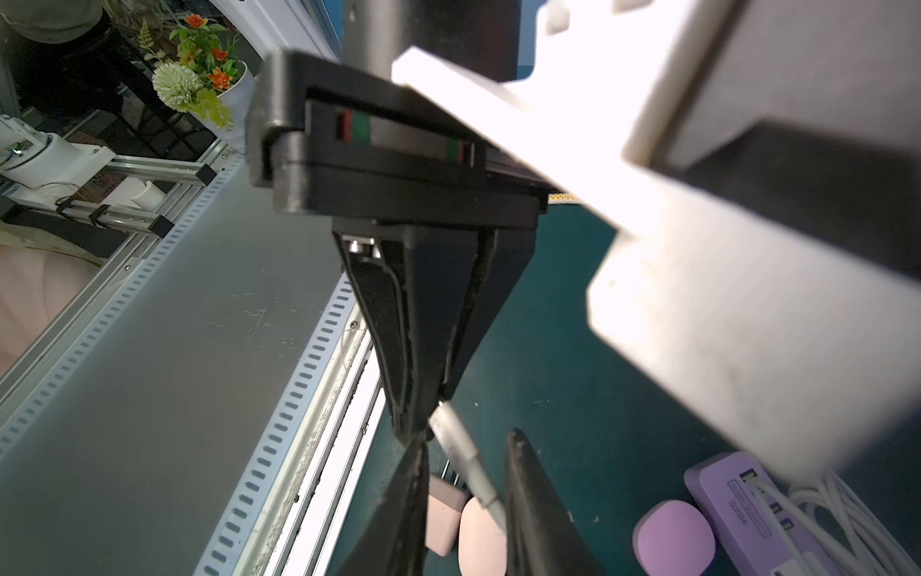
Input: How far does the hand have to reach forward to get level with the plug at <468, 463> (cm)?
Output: 0.6 centimetres
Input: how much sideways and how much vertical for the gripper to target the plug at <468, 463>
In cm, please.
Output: right 0.2 centimetres, down 1.3 centimetres
